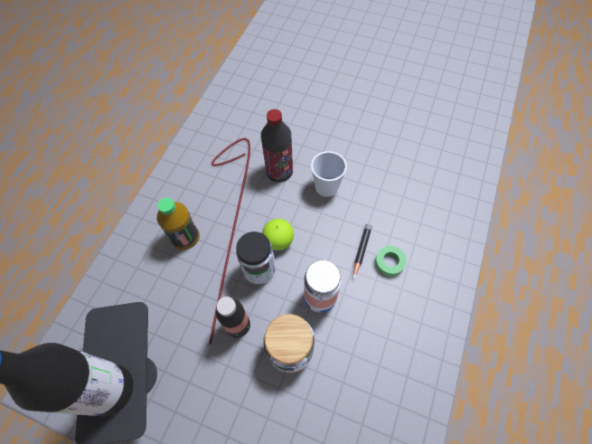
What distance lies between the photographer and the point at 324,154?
0.881 m

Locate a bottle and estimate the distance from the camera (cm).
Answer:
[177, 223], 78.3 cm

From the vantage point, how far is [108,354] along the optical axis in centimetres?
67.2

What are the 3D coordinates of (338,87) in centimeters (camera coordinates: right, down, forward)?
(11.1, -35.3, 107.6)

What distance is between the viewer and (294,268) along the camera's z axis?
2.793 ft

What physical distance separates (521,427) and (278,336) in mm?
1183

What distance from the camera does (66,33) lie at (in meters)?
2.359

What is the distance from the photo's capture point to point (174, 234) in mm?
806

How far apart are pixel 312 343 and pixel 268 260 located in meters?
0.165

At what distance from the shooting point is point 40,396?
45.2 centimetres

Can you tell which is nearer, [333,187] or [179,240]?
[179,240]

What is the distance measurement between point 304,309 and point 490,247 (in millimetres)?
1194

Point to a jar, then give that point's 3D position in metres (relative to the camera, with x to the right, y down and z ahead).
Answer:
[256, 257], at (-0.072, 0.063, 0.737)

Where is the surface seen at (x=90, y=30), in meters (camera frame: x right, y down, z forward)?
(-1.194, -1.114, 2.365)

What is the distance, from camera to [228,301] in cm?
67.8

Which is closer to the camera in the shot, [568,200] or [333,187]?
[333,187]

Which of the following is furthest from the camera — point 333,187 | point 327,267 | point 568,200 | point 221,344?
point 568,200

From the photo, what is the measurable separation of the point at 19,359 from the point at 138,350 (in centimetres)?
26.1

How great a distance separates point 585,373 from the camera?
148.3 cm
